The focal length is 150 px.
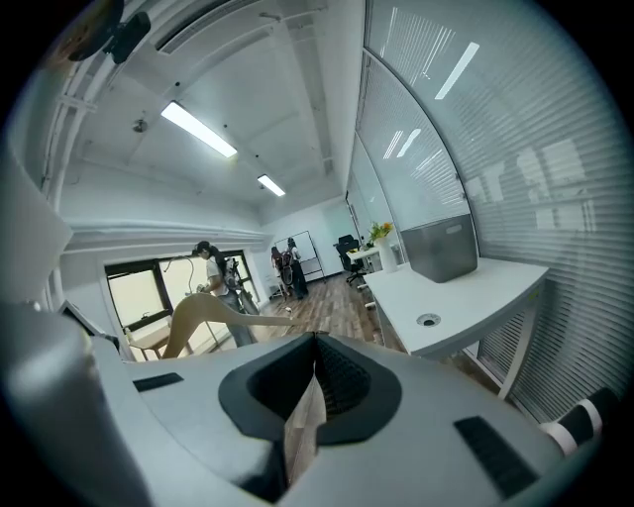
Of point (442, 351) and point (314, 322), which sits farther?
point (314, 322)

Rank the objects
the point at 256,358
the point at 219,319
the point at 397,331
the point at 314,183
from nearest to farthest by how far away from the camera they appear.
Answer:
the point at 256,358, the point at 219,319, the point at 397,331, the point at 314,183

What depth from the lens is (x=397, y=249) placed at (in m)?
1.78

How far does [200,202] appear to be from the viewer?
8.488 ft

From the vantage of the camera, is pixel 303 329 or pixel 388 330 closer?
pixel 388 330

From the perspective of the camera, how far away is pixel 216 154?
2.11 metres

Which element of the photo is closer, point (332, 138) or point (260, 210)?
point (332, 138)

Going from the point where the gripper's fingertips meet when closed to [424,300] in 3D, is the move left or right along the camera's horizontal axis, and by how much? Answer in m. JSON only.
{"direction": "right", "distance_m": 0.377}

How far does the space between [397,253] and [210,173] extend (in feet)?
12.27

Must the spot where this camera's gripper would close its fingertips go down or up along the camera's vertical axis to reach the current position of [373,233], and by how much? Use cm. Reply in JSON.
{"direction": "up", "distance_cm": 21.2}

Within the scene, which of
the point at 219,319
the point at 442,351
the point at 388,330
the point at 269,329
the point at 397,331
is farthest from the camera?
the point at 269,329

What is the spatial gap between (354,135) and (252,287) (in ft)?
14.42

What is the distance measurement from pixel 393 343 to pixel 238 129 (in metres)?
3.71

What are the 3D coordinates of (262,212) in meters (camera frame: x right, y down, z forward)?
(-1.919, -1.590, 4.875)

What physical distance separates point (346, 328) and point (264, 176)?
3137 millimetres

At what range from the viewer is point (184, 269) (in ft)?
7.56

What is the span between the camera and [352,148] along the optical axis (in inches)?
79.40

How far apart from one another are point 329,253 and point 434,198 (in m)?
3.95

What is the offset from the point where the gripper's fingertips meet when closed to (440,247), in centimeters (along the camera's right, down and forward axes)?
(47.4, -9.6, 36.8)

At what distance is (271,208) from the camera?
484.6cm

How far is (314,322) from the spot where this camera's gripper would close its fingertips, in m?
2.33

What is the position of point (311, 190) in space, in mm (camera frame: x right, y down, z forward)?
(-198, -2251, 4706)

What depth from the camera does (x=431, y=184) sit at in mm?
784

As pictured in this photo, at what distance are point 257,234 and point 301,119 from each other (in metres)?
3.01

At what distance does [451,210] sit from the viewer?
0.69 metres

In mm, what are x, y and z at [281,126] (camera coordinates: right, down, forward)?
(-671, -2487, 2233)

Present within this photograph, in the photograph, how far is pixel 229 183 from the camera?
10.107 ft
